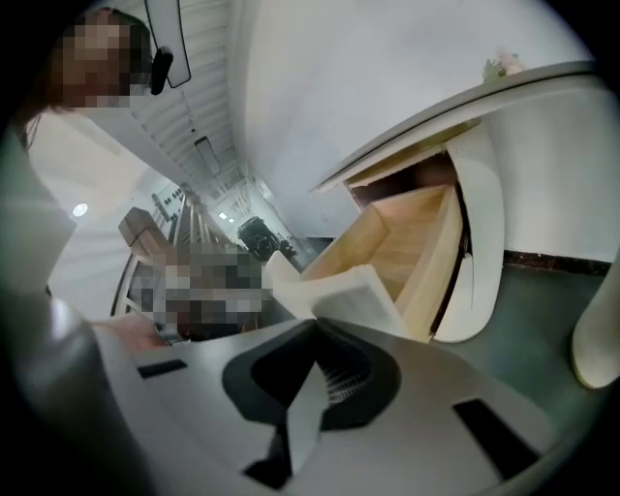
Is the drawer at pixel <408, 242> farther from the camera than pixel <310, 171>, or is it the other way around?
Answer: Pixel <310, 171>.
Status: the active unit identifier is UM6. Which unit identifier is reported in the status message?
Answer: The reported unit identifier is UM6.
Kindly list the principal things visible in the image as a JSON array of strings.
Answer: ["gripper", "open drawer", "white furniture", "white wall", "ceiling lights", "cardboard-coloured box", "people with pixelated areas", "dark floor"]
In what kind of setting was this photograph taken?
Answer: A large indoor room
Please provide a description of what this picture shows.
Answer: A wide-angle view from above a gripper shows an open, empty wooden drawer in a white piece of furniture, with blurred-out people and a large indoor space to the left.
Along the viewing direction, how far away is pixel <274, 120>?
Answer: About 3.6 feet.
